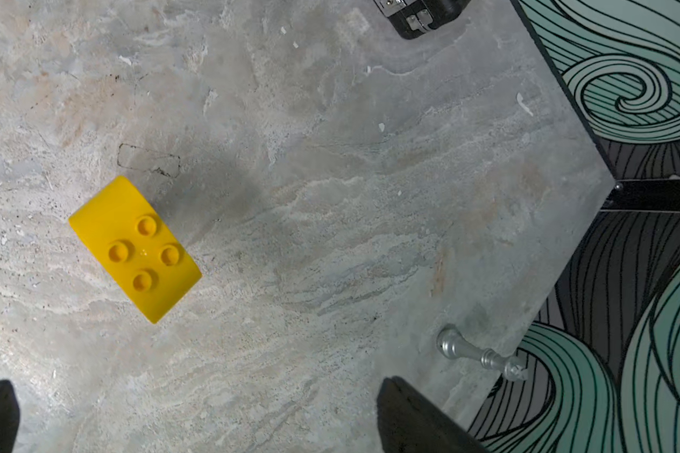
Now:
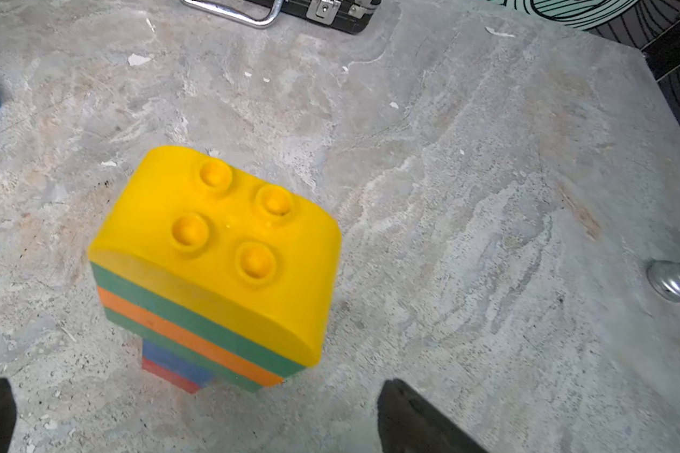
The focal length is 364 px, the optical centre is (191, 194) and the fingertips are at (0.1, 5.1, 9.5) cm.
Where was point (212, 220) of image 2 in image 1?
[133, 249]
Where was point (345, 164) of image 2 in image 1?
[307, 157]
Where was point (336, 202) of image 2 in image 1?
[280, 183]
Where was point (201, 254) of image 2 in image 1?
[116, 266]
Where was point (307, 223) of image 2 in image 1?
[181, 269]
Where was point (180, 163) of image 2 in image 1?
[134, 207]
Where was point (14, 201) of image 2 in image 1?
[38, 56]
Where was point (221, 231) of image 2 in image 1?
[135, 256]
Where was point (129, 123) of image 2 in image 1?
[158, 28]
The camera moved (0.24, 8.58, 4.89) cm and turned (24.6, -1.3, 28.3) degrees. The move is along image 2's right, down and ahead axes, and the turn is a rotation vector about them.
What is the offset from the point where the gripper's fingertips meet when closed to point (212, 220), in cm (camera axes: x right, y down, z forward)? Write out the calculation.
In image 1: (133, 249)
Lens distortion: small
Without the rotation = (133, 249) rotated by (-24.6, 1.3, -28.3) degrees = (213, 450)
Parallax in y = 450 - 220 = 230 px
Pixels from centre = 450 - 194 = 256 px
Depth = (focal length * move down - pixels from centre * move ahead) / parallax = (364 * 8.58 - 256 * 4.89) / 230 = (3123.12 - 1251.84) / 230 = 1871.28 / 230 = 8.1 cm
Right of the camera = (x - centre x) * depth / focal length = (212 - 191) * 8.1 / 364 = 0.5 cm
Down from the camera = (y - centre y) * depth / focal length = (220 - 194) * 8.1 / 364 = 0.6 cm
From the fingertips = (right, down, depth) - fingertips = (0.5, 0.6, 8.1) - (0.1, 5.1, 9.5) = (0.4, -4.5, -1.4) cm
Between the fingers? no
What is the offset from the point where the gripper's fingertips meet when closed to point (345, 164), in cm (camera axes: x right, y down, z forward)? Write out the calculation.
In image 1: (307, 157)
Lens distortion: small
Without the rotation = (307, 157) rotated by (-24.6, 1.3, -28.3) degrees = (324, 256)
Parallax in y = 256 - 164 = 92 px
Pixels from centre = 256 - 194 = 62 px
Depth = (focal length * move down - pixels from centre * move ahead) / parallax = (364 * 8.58 - 62 * 4.89) / 92 = (3123.12 - 303.18) / 92 = 2819.94 / 92 = 30.7 cm
Right of the camera ≈ 12.9 cm
Down from the camera ≈ -2.4 cm
From the fingertips = (right, down, depth) - fingertips = (12.9, -2.4, 30.7) - (0.1, 5.1, 9.5) = (12.8, -7.5, 21.2) cm
Between the fingers? no
